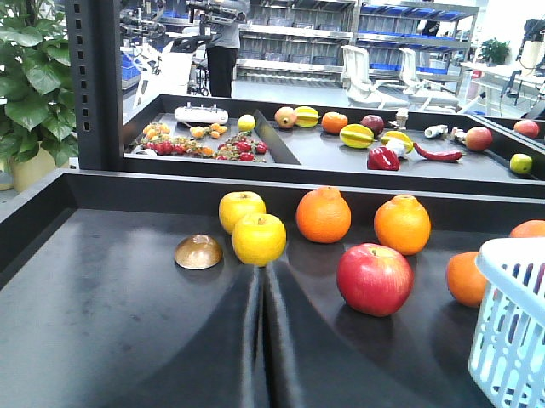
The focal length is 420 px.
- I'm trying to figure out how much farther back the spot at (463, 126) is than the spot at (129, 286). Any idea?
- Subtracting the depth of the spot at (129, 286) from that of the spot at (463, 126) gives 39.1 inches.
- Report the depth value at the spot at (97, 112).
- The distance between the lens and the spot at (97, 112) is 30.1 inches.
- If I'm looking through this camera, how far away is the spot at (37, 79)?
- The camera sees the spot at (37, 79) at a depth of 74.0 inches.
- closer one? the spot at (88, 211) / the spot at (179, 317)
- Between the spot at (88, 211) and the spot at (179, 317), the one closer to the camera is the spot at (179, 317).
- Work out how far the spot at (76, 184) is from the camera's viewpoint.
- Measured from the camera, the spot at (76, 184) is 30.0 inches away.
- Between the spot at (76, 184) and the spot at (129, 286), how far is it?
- The straight-line distance between the spot at (129, 286) and the spot at (76, 184) is 11.2 inches.
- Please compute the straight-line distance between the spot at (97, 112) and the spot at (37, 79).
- distance from the spot at (97, 112) to the spot at (37, 79) is roughly 53.6 inches
